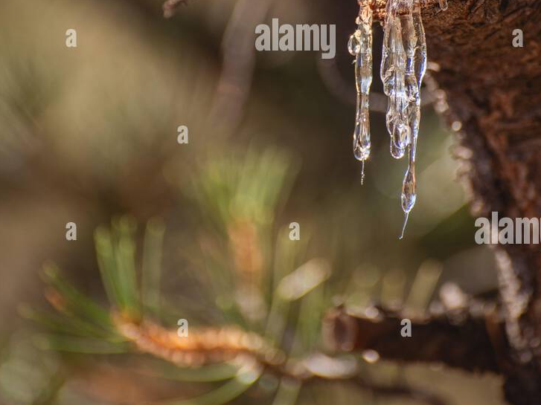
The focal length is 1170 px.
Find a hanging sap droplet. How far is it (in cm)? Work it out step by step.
Pixel: (361, 88)
Opposite edges: (359, 18), (363, 175)
Size in pixels = √((363 - 359)² + (175 - 18)²) = 157 px
Physical size ≈ 3.7 cm
Depth = focal length × physical size / size in pixels = 1170 × 3.7 / 157 = 27.6 cm
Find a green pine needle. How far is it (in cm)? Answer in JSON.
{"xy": [200, 400], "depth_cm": 39.4}
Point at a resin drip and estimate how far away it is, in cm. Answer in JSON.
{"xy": [397, 2], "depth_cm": 25.4}
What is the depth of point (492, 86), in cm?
29.9
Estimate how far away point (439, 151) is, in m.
0.533
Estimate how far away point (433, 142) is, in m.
0.539
